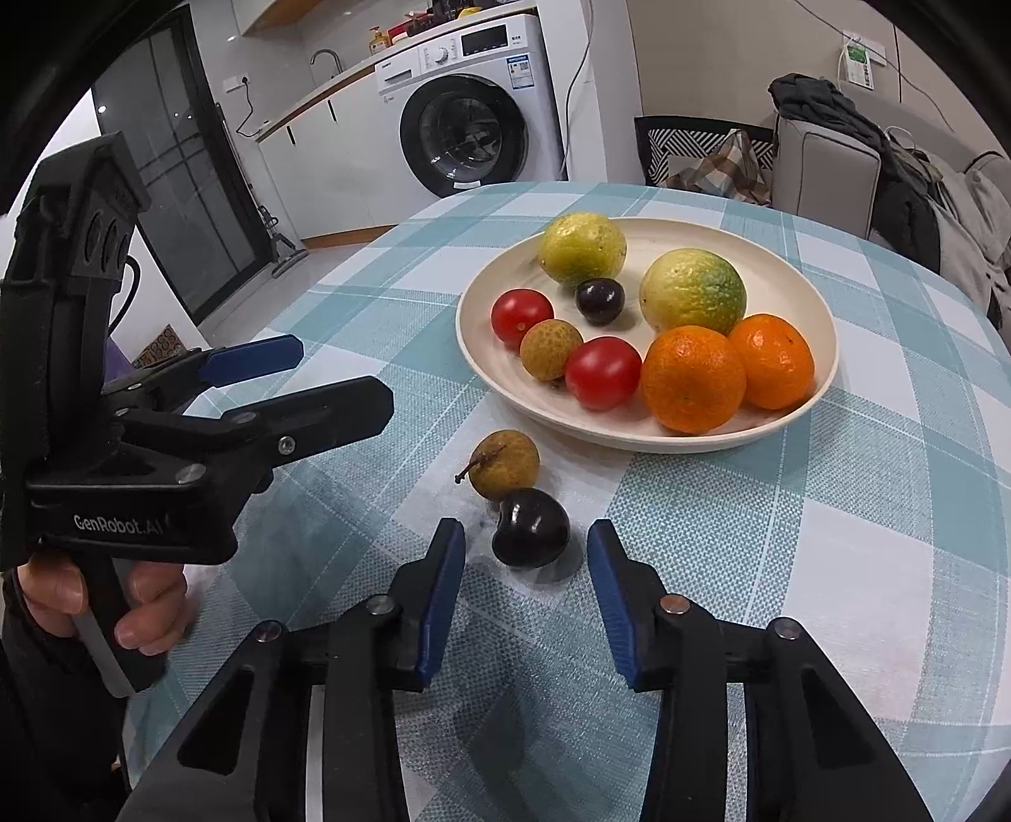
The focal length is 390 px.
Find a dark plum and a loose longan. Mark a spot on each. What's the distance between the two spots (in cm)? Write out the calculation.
Dark plum: pixel (531, 528), depth ≈ 11.7 cm
Loose longan: pixel (505, 465), depth ≈ 13.3 cm
Difference across the image ≈ 2.0 cm
Depth difference = 13.3 - 11.7 = 1.6 cm
Total distance = √(difference across the image² + depth difference²) = √(2.0² + 1.6²) = 2.6 cm
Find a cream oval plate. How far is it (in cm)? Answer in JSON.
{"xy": [815, 329], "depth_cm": 15.0}
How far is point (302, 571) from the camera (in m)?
0.142
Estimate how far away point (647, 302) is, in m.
0.161
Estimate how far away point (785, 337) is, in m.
0.125
